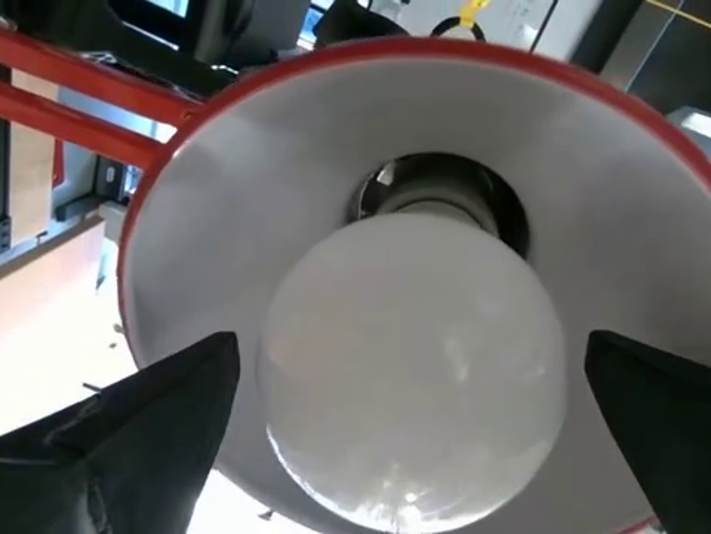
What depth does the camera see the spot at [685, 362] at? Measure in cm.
Estimated at 8.3 cm.
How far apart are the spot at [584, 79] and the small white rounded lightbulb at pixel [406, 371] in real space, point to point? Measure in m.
That's roughly 0.060 m.
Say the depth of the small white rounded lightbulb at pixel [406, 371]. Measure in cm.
8.4 cm, roughly.
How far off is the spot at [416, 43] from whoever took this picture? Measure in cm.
About 8.4 cm from the camera.
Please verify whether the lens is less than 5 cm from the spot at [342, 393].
no
